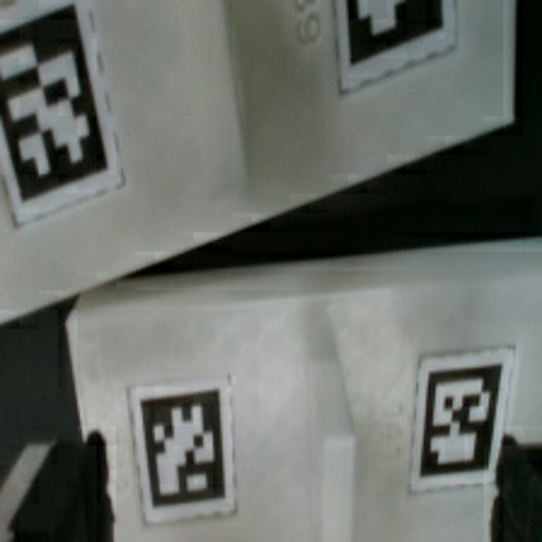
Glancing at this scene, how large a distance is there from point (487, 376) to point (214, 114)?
0.082 m

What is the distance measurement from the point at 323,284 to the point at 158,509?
5.7 cm

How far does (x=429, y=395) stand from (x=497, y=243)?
2.9 cm

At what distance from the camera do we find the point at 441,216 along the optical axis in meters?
0.103

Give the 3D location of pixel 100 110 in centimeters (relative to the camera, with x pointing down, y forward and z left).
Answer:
(-1.9, 8.2, 3.7)

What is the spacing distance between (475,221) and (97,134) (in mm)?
95

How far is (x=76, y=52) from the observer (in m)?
0.079

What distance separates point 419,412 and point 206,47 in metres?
0.077

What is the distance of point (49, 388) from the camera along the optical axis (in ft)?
0.355

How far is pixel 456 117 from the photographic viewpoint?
8.6 cm

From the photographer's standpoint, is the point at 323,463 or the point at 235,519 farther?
the point at 235,519

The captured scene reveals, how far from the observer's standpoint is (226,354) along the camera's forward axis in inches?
3.81

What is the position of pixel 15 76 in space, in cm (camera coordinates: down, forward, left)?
(-2.2, 8.0, 5.4)

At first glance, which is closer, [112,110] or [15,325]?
[112,110]

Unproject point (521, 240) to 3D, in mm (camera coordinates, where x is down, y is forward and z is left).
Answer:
(-4, 103, -66)

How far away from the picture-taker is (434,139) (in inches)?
3.40

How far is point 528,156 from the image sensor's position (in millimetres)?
101

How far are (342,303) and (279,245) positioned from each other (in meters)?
0.019

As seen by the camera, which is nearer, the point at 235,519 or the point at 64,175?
the point at 64,175

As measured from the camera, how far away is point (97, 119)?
0.271 ft

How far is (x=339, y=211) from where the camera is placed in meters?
0.101
